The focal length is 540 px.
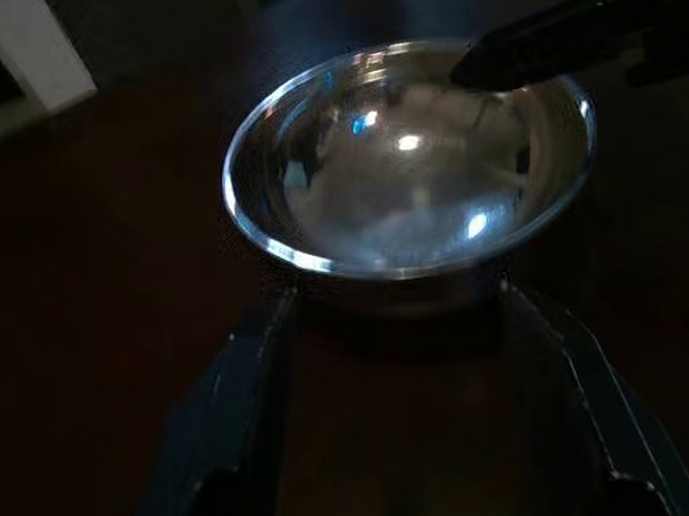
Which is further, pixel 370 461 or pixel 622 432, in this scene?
pixel 370 461

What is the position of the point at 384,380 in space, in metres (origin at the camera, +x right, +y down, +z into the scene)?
(0.015, 0.048, 0.212)

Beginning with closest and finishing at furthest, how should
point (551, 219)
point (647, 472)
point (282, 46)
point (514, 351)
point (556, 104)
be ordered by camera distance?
point (647, 472) < point (514, 351) < point (551, 219) < point (556, 104) < point (282, 46)

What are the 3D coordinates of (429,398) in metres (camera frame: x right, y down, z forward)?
(0.031, 0.052, 0.201)

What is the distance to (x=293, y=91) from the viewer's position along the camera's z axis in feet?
0.862

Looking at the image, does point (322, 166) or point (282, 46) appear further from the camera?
point (282, 46)

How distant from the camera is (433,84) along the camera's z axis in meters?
0.260

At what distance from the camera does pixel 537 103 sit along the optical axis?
0.245 metres

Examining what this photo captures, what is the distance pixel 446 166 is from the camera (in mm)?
251

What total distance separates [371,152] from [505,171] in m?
0.064

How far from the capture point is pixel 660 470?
66 millimetres

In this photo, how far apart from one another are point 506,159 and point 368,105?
0.241 feet

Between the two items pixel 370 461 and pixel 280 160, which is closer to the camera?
pixel 370 461

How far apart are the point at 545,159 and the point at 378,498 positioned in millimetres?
147

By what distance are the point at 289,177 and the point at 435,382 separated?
0.393 ft

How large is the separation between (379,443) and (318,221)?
9.8 cm

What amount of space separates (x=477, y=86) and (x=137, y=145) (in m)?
0.245

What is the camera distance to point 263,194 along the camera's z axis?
0.803ft

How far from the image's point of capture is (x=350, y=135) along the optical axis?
26.4 centimetres

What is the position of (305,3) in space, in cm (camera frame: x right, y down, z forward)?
(-3.6, -23.2, 47.8)

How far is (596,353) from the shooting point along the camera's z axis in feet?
0.264

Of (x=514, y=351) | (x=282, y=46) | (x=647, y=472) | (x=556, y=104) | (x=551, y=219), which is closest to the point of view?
(x=647, y=472)

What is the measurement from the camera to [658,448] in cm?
6.8
